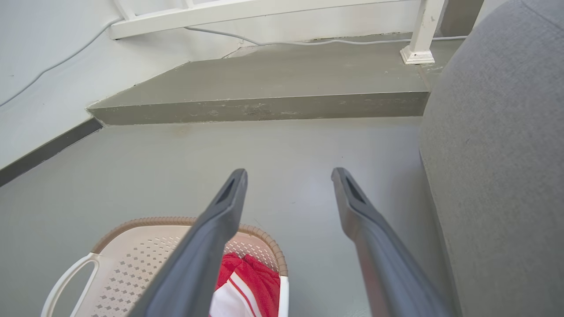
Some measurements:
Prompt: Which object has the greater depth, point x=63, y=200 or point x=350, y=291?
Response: Point x=63, y=200.

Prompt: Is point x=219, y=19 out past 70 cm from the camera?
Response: No.

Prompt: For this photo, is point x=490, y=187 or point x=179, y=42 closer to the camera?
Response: Point x=490, y=187.

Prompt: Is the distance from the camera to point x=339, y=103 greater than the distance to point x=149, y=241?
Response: Yes.

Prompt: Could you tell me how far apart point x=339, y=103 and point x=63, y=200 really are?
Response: About 78.8 cm.

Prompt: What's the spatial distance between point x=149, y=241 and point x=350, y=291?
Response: About 33.2 cm.

